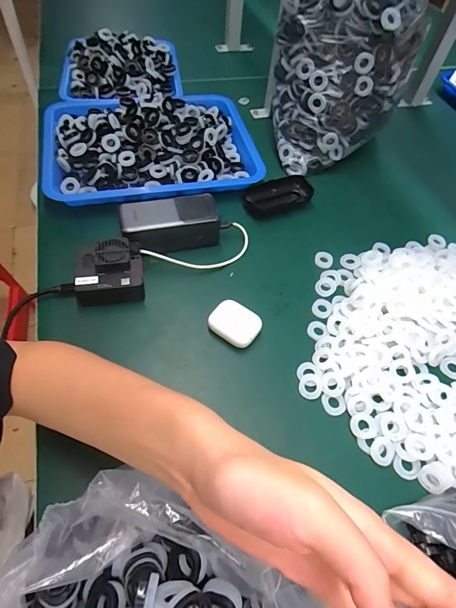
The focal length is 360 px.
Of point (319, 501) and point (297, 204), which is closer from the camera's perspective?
point (319, 501)

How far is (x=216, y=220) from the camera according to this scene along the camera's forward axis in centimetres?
46.4

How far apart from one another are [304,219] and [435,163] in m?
0.313

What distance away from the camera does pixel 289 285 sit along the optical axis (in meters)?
0.481

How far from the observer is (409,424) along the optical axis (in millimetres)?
375

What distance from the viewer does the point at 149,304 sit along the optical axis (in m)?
0.437

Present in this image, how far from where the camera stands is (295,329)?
44.1 cm

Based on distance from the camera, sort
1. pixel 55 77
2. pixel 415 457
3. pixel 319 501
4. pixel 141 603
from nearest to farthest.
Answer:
pixel 319 501, pixel 141 603, pixel 415 457, pixel 55 77

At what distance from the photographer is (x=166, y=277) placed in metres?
0.458

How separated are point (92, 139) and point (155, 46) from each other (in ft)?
1.123

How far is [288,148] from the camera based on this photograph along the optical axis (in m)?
0.596

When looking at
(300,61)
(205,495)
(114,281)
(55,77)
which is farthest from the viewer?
(55,77)

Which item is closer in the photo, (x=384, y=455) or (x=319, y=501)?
(x=319, y=501)

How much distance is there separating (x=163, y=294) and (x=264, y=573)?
314 mm

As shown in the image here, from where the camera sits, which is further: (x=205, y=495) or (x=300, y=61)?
(x=300, y=61)

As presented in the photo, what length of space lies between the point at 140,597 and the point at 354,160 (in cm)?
64.7

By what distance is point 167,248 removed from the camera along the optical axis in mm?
480

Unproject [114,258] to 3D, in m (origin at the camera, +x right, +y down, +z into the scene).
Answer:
(-0.132, -0.053, 0.418)

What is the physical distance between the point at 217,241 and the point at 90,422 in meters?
0.311

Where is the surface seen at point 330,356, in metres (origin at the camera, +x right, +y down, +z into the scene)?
(0.117, 0.059, 0.409)

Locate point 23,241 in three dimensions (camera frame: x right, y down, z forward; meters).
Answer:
(-0.813, -0.248, 1.424)

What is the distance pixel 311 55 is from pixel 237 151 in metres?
0.172

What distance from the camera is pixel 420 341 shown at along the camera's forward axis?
1.374ft
